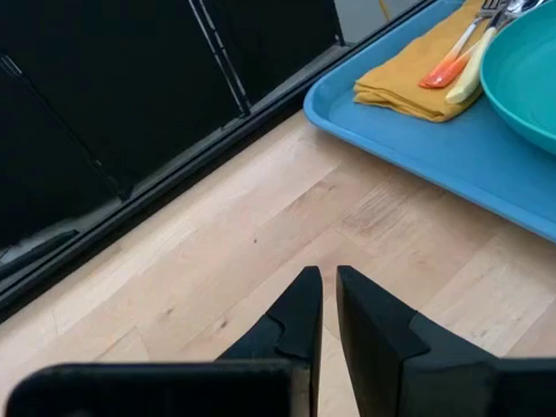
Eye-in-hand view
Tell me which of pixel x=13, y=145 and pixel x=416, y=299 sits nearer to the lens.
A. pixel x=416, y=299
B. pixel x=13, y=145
A
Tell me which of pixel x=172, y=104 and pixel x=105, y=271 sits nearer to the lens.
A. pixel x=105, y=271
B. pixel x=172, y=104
A
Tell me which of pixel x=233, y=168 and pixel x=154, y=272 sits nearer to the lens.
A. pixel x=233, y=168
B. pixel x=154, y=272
B
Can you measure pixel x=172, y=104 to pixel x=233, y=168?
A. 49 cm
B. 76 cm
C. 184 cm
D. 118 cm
C
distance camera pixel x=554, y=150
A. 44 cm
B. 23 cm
B
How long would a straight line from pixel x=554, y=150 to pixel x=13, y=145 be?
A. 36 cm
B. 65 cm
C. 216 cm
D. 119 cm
C
